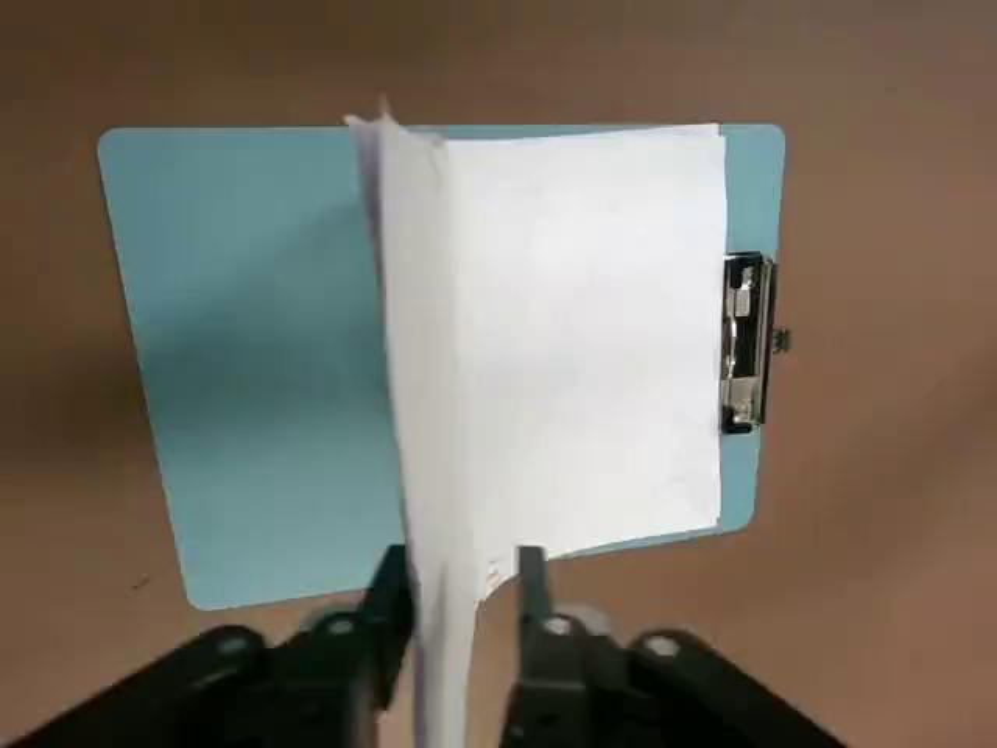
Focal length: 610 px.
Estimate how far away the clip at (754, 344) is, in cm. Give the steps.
Real size ≈ 9.6 cm
Opposite edges: (753, 428), (757, 252)
Apparent size = √((757 - 753)² + (428 - 252)²) = 176 px
Distance from the camera = focal length × real size / apparent size = 610 × 9.6 / 176 = 33.3 cm
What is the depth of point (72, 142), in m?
0.238
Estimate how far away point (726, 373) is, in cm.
32.4
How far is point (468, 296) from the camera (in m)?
0.286
